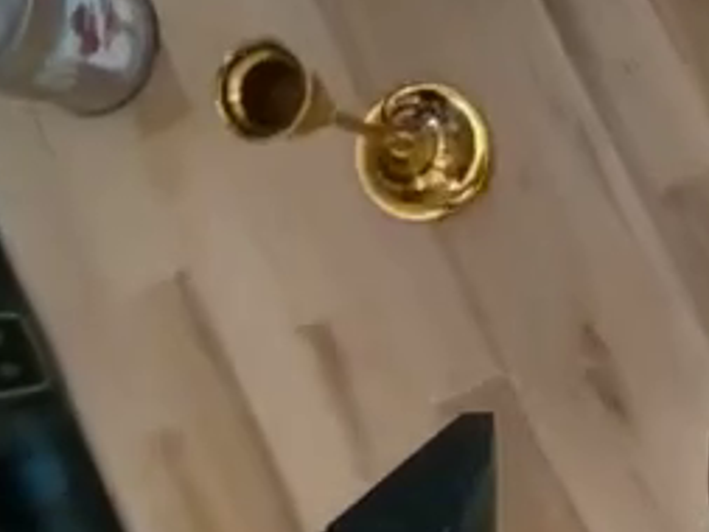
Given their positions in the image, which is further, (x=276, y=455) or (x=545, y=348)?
(x=276, y=455)

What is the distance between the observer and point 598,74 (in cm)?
40.9

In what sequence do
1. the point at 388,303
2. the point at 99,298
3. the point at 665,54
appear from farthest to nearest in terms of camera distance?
the point at 99,298
the point at 388,303
the point at 665,54

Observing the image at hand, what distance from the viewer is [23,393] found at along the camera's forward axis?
0.50m

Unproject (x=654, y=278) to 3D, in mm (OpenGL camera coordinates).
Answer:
(136, -6, -398)

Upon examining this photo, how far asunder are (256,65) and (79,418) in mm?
285

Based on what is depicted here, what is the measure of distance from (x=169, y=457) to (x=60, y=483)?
70mm

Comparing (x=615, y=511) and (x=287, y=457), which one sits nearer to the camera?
(x=615, y=511)

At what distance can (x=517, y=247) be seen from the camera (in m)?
0.42

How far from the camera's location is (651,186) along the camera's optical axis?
0.40 metres

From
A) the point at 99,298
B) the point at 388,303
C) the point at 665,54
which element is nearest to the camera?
the point at 665,54

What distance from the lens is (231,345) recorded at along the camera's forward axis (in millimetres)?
483

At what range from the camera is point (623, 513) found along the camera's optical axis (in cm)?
40.3

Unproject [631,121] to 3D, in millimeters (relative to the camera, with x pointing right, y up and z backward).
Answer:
(127, 66, -403)

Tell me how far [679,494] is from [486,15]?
9.52 inches

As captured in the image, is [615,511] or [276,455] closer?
[615,511]

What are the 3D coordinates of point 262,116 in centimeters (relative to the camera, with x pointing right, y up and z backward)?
(-2.8, 4.7, -30.0)

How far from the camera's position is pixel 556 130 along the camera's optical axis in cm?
41.7

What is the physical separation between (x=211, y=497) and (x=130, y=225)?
14.8 cm

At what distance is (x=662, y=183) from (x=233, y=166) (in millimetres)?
216

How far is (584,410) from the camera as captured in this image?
410 mm

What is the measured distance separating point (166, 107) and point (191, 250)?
75 mm

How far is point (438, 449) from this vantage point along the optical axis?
3.70 inches
